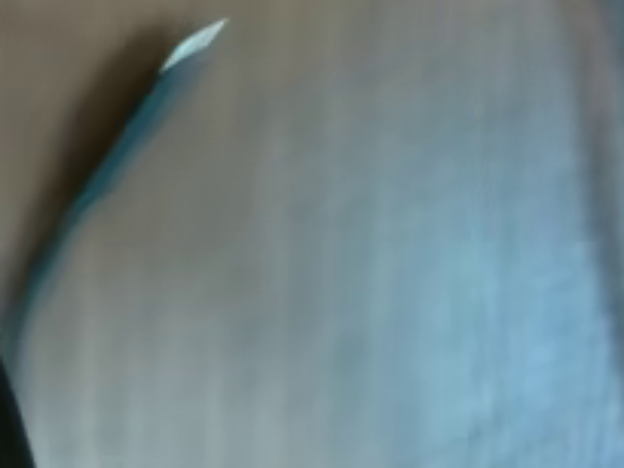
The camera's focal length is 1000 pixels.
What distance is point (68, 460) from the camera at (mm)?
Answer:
192 millimeters
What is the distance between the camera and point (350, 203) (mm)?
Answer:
200 millimeters
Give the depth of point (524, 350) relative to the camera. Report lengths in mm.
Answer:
217 millimeters
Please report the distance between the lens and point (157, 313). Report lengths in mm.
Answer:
192 millimeters
